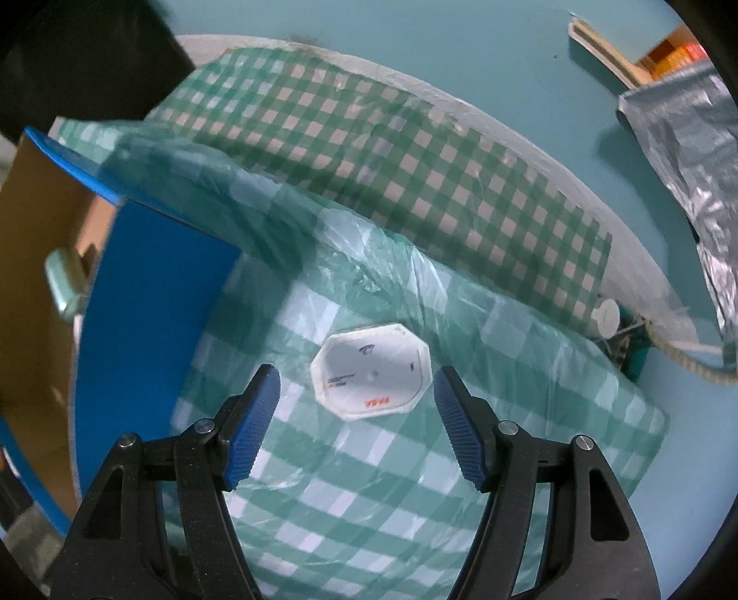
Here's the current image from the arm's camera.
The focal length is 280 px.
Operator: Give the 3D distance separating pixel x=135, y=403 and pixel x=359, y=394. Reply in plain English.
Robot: Close to 5.3 in.
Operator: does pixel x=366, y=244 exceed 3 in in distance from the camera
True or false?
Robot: True.
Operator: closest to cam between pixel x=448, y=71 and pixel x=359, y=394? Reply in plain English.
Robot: Pixel x=359, y=394 is closer to the camera.
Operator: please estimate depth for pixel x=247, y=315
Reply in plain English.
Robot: That's 7.0 in.
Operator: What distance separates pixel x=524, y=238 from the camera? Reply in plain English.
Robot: Somewhere near 20.3 in.
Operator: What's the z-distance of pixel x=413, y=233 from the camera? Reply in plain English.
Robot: Its depth is about 20.4 in.
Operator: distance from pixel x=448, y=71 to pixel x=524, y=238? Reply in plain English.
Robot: Approximately 14.9 in.
